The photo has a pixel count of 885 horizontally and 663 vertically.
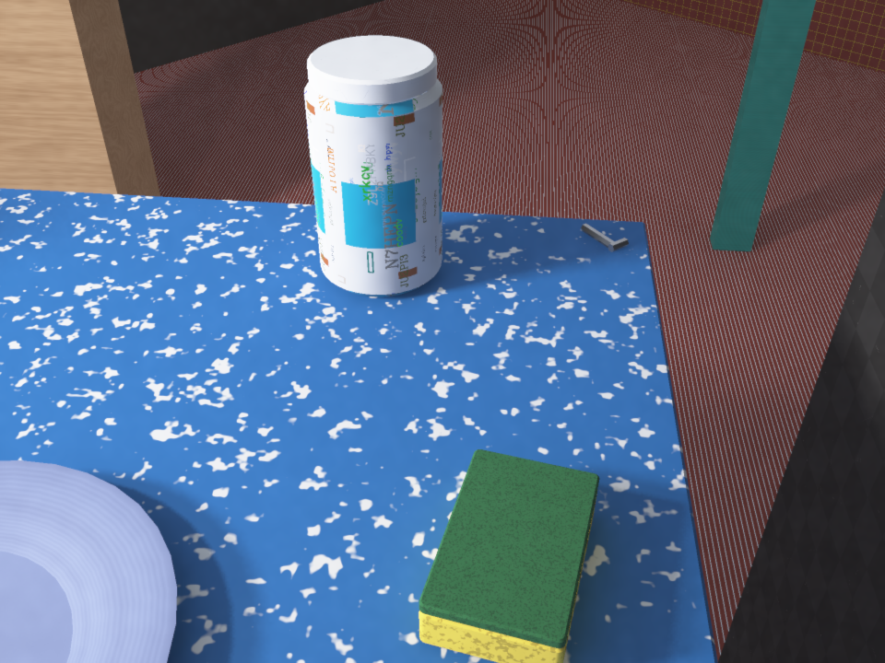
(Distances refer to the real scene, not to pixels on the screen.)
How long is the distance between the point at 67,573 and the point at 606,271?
387 millimetres

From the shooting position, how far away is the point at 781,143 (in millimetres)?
2675

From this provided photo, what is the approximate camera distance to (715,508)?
1526 millimetres

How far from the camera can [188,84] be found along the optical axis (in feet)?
9.912

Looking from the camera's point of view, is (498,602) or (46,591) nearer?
(498,602)

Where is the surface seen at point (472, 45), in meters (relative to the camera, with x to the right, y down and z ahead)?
(0.114, -1.089, 3.333)

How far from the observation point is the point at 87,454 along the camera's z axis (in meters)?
0.470

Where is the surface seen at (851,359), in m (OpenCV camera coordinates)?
(0.319, 0.022, 0.684)

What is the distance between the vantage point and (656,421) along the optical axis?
0.492 m

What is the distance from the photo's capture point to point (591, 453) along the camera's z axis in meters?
0.472

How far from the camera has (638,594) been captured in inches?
15.81

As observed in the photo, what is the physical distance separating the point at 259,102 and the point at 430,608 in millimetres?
2749

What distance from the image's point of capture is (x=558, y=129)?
2.746 m

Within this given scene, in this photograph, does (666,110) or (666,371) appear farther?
(666,110)

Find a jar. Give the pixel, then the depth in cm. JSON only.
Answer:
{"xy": [376, 162], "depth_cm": 52.0}

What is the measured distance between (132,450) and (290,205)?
0.888 ft

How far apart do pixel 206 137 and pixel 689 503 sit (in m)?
2.494

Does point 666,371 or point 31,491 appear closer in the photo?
point 31,491
